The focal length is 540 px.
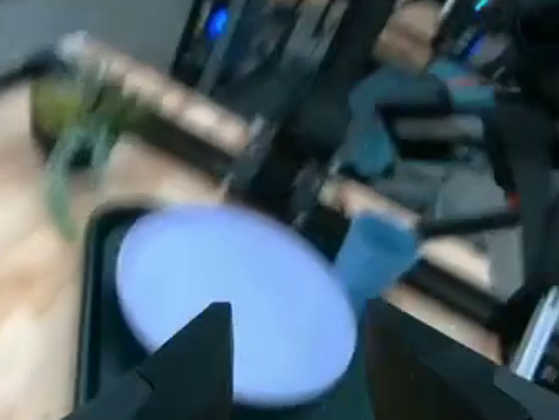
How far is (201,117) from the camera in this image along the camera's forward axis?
85.9cm

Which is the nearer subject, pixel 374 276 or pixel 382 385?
pixel 382 385

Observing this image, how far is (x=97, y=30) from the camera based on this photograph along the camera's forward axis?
3.155 metres

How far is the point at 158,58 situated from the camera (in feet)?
10.520

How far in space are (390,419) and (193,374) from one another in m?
0.037

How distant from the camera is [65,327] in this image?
0.461m

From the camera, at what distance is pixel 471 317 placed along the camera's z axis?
0.745 meters

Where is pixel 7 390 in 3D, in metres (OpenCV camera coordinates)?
(-0.210, 0.140, 0.395)

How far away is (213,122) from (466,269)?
0.458 metres

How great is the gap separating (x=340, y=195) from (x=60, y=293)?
47.7 centimetres

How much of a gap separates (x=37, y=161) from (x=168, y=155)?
18.3cm

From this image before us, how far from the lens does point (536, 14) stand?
22.9 centimetres

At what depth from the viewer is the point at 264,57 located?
3.256 meters

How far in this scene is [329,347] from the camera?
21.45 inches

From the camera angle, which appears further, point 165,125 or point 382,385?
point 165,125

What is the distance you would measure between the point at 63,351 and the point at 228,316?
40.2 cm

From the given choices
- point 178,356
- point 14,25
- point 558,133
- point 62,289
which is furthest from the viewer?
point 14,25

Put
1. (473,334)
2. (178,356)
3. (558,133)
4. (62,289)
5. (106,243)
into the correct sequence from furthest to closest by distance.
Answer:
(473,334), (106,243), (62,289), (558,133), (178,356)

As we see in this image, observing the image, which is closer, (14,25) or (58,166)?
(58,166)

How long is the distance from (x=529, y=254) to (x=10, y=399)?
371 millimetres

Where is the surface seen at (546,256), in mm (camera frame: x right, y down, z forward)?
(118, 21, 245)

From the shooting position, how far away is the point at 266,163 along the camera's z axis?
720mm

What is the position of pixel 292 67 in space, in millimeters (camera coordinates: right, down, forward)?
(74, -870, 3339)
